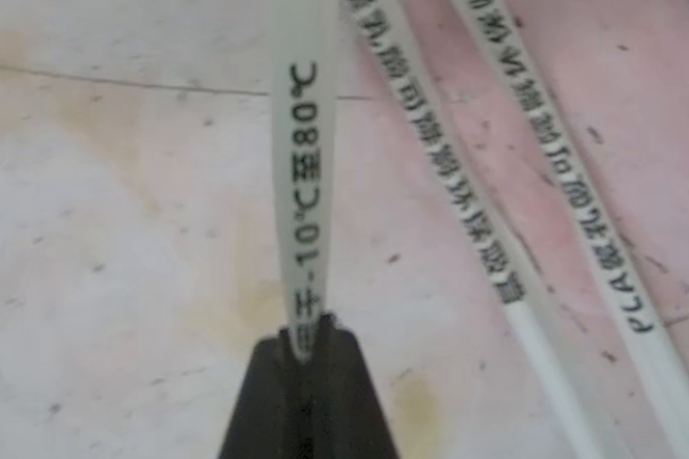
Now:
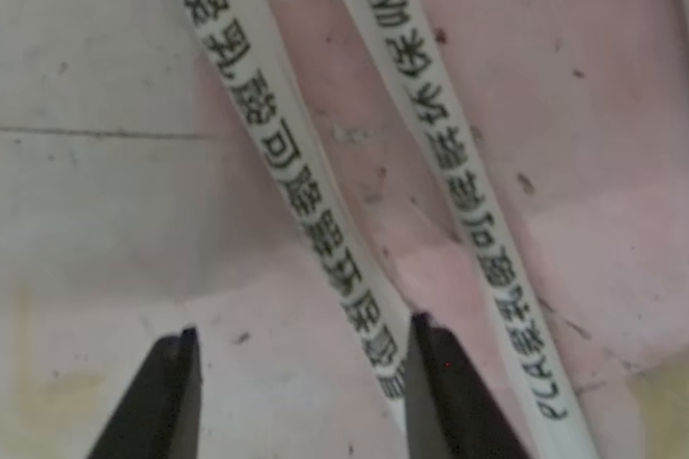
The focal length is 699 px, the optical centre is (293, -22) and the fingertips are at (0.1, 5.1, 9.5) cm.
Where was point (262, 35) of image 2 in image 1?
[397, 21]
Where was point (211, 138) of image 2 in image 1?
[367, 98]
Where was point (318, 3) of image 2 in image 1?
[432, 1]
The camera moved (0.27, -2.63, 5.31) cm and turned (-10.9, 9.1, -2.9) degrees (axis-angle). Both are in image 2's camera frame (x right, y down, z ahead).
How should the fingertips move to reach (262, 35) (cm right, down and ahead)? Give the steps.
Same point in image 1: (397, 21)
Lens distortion: small
Corrected for the turn = (397, 21) rotated by (10.9, -9.1, 2.9) degrees = (286, -110)
Parallax in y = -110 - 35 = -145 px
Pixels from centre = -110 - (-22) = -88 px
Depth = (focal length * move down - pixels from centre * move ahead) / parallax = (699 * (-2.63) - (-88) * 5.31) / (-145) = (-1838.37 - (-467.28)) / (-145) = -1371.09 / (-145) = 9.5 cm
Right of the camera = (x - centre x) * depth / focal length = (262 - 293) * 9.5 / 699 = -0.4 cm
Down from the camera = (y - centre y) * depth / focal length = (35 - (-22)) * 9.5 / 699 = 0.8 cm
Offset = (right, down, depth) - fingertips = (-0.4, 0.8, 9.5) - (0.1, 5.1, 9.5) = (-0.5, -4.3, 0.0) cm
Between the fingers? no
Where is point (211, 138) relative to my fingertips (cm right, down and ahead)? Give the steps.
Same point in image 1: (367, 98)
Lens distortion: small
Corrected for the turn = (367, 98) rotated by (10.9, -9.1, 2.9) degrees = (252, -36)
Parallax in y = -36 - 138 = -174 px
Pixels from centre = -36 - (-22) = -14 px
Depth = (focal length * move down - pixels from centre * move ahead) / parallax = (699 * (-2.63) - (-14) * 5.31) / (-174) = (-1838.37 - (-74.34)) / (-174) = -1764.03 / (-174) = 10.1 cm
Right of the camera = (x - centre x) * depth / focal length = (211 - 293) * 10.1 / 699 = -1.2 cm
Down from the camera = (y - centre y) * depth / focal length = (138 - (-22)) * 10.1 / 699 = 2.3 cm
Offset = (right, down, depth) - fingertips = (-1.2, 2.3, 10.1) - (0.1, 5.1, 9.5) = (-1.3, -2.8, 0.6) cm
Between the fingers? no
